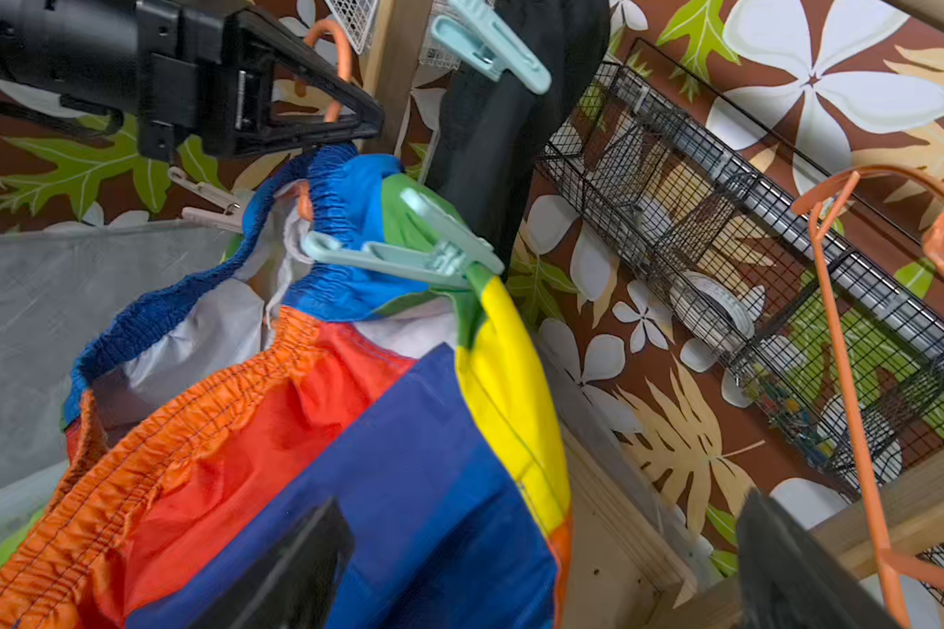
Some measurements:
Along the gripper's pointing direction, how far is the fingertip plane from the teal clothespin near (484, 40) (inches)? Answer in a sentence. To be level with the teal clothespin near (484, 40), the gripper must still advance 7 inches.
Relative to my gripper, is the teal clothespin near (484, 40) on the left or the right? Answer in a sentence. To bring the tool in line with the teal clothespin near (484, 40), nudge it left.
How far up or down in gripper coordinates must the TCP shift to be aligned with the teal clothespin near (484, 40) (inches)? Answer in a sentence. The gripper's vertical error to the teal clothespin near (484, 40), expressed in its own frame, is 3 inches up.
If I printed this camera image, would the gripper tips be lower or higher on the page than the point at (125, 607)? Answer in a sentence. The gripper tips are higher in the camera image.
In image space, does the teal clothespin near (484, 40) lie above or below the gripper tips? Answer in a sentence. In the photo, the teal clothespin near (484, 40) is above the gripper tips.
